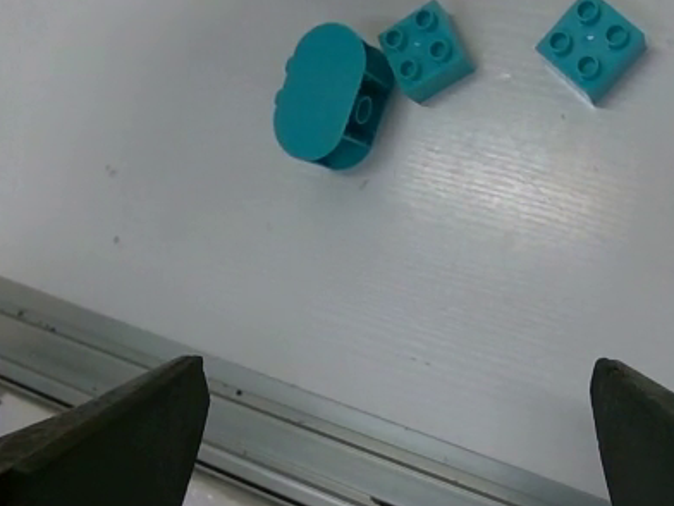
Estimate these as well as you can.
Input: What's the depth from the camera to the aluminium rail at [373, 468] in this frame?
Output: I'd say 33.9 centimetres.
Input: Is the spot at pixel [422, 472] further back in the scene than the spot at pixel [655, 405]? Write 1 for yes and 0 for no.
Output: 1
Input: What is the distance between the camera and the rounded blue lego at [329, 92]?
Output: 30.9 centimetres, roughly.
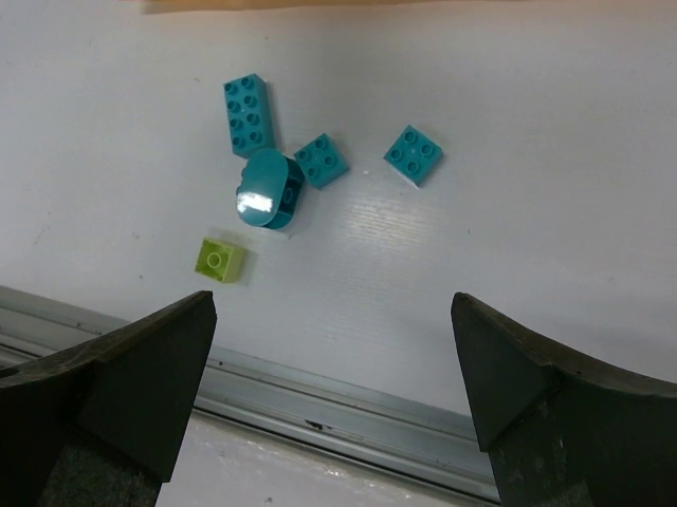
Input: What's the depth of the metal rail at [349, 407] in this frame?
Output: I'd say 34.5 centimetres.
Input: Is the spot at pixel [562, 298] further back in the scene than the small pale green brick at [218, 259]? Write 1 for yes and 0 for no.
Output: 0
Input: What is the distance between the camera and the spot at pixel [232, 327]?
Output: 36.6 centimetres, roughly.
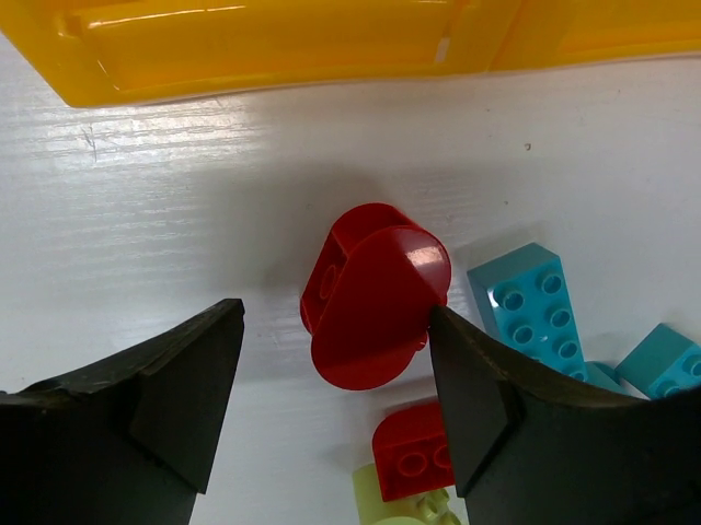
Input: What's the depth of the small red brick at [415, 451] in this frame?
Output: I'd say 18.1 centimetres.
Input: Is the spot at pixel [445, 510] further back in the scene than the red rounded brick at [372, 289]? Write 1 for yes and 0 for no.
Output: 1
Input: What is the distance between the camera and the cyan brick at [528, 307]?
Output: 16.8 centimetres, roughly.
